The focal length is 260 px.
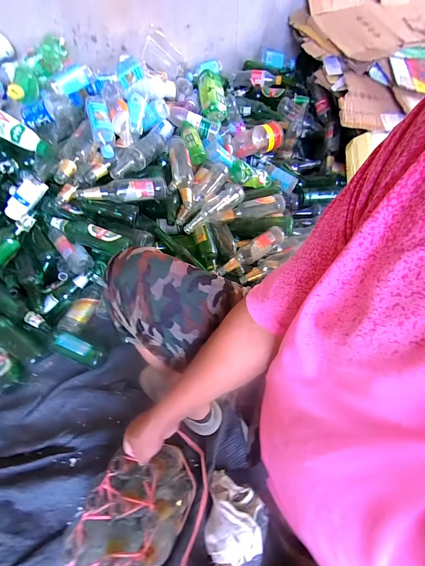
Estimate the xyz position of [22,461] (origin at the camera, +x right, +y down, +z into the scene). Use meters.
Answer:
(-0.482, 0.460, 0.702)

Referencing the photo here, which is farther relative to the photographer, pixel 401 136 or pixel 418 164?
pixel 401 136

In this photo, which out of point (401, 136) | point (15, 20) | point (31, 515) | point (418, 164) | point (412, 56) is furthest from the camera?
point (412, 56)

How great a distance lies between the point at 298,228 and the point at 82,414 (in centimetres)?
95.5

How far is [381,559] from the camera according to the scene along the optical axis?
18.5cm

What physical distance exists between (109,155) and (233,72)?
767 millimetres

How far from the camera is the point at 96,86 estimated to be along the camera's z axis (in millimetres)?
905

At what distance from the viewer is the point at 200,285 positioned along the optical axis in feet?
1.445

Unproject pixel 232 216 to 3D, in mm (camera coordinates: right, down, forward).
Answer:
(77, -229, 918)

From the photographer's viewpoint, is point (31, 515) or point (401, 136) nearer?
point (401, 136)

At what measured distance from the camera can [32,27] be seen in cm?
93.1

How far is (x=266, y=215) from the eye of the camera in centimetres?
95.8

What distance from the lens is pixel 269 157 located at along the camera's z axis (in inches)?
42.10

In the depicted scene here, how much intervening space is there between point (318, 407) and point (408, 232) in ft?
0.559

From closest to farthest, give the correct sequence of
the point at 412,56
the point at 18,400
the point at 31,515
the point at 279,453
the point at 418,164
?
the point at 418,164, the point at 279,453, the point at 31,515, the point at 18,400, the point at 412,56

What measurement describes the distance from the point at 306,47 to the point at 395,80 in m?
0.386

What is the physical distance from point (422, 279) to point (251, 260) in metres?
0.732

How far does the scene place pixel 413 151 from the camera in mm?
169

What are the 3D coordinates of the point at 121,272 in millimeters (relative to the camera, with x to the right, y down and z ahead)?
(-141, -15, 430)

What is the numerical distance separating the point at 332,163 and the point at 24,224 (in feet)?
3.726

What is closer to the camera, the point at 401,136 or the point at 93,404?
the point at 401,136

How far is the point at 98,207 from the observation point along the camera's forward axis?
849mm

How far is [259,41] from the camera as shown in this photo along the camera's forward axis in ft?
4.034
